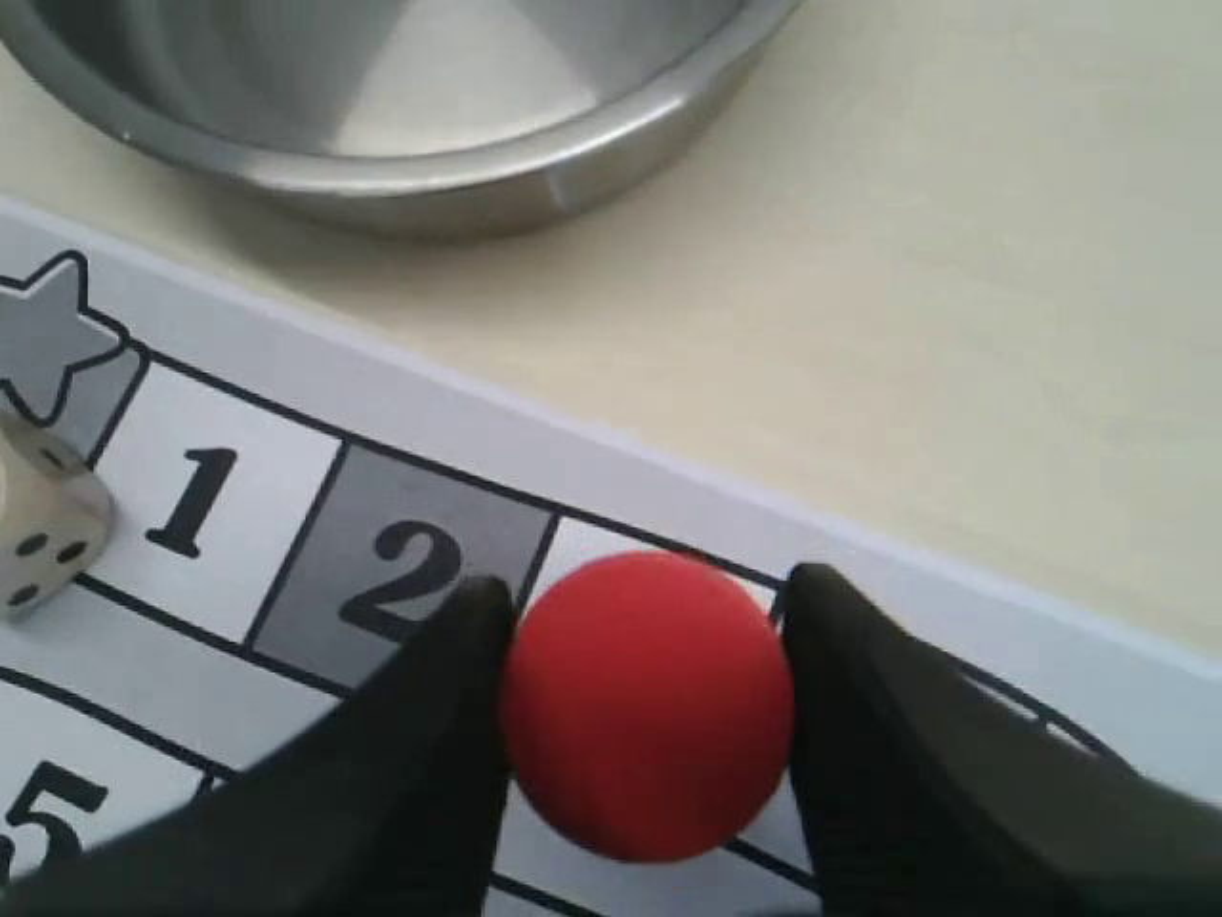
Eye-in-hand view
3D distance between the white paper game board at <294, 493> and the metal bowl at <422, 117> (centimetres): 9
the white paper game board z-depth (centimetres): 19
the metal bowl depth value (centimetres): 21
